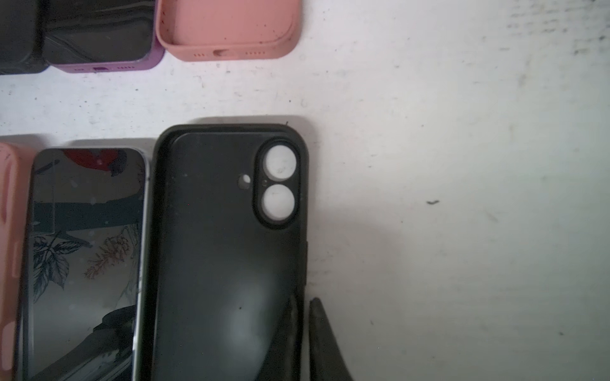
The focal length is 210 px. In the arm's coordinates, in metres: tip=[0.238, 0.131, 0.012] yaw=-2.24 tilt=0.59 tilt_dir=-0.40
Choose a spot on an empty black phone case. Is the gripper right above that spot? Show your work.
Empty black phone case: at (214, 247)
Spot straight below the gripper: (302, 308)
Offset right in the picture ≈ -0.043 m
Offset up in the picture ≈ 0.024 m
Picture right, in the arm's axes = (cos(yaw), sin(yaw)) = (cos(-2.24), sin(-2.24)) = (-0.620, -0.784)
Picture up, in the arm's axes = (-sin(yaw), cos(yaw)) = (0.784, -0.620)
Move = offset right * picture right + offset up * picture up = -0.043 * (-0.620, -0.784) + 0.024 * (0.784, -0.620) = (0.045, 0.019) m
Target = tip + move = (0.238, 0.131) + (0.045, 0.019) = (0.283, 0.150) m
Distance to move = sqrt(0.045^2 + 0.019^2) = 0.049 m
Lined up (within 0.02 m)? 0.049 >= 0.02, so no
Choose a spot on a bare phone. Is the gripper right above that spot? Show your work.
Bare phone: at (86, 264)
Spot straight below the gripper: (302, 308)
Offset right in the picture ≈ -0.106 m
Offset up in the picture ≈ 0.015 m
Picture right, in the arm's axes = (cos(yaw), sin(yaw)) = (cos(-2.24), sin(-2.24)) = (-0.620, -0.784)
Picture up, in the arm's axes = (-sin(yaw), cos(yaw)) = (0.784, -0.620)
Move = offset right * picture right + offset up * picture up = -0.106 * (-0.620, -0.784) + 0.015 * (0.784, -0.620) = (0.077, 0.074) m
Target = tip + move = (0.238, 0.131) + (0.077, 0.074) = (0.315, 0.205) m
Distance to move = sqrt(0.077^2 + 0.074^2) = 0.107 m
Lined up (within 0.02 m)? 0.107 >= 0.02, so no
